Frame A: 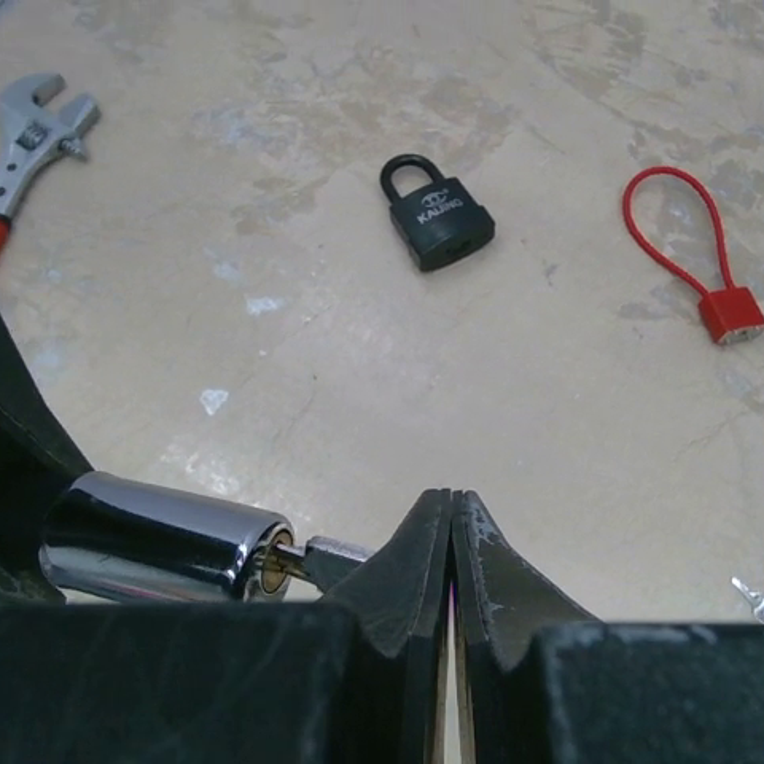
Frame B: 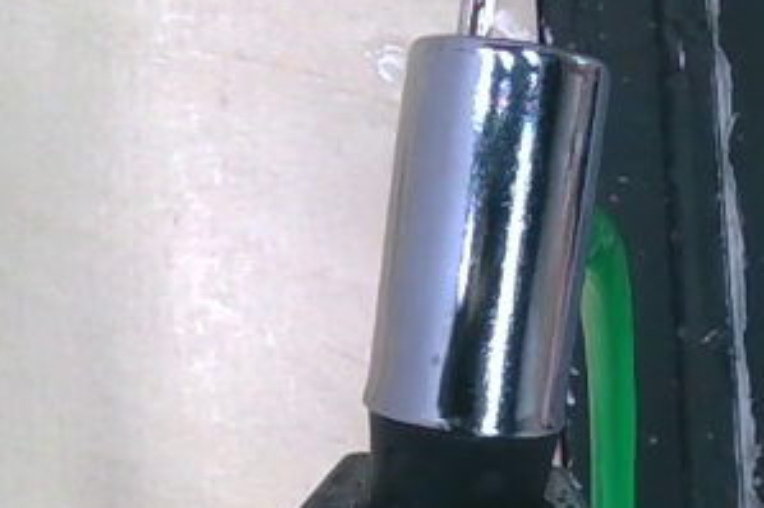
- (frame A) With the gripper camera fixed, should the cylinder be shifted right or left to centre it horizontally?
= right
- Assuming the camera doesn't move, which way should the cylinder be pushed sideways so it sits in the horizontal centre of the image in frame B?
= left
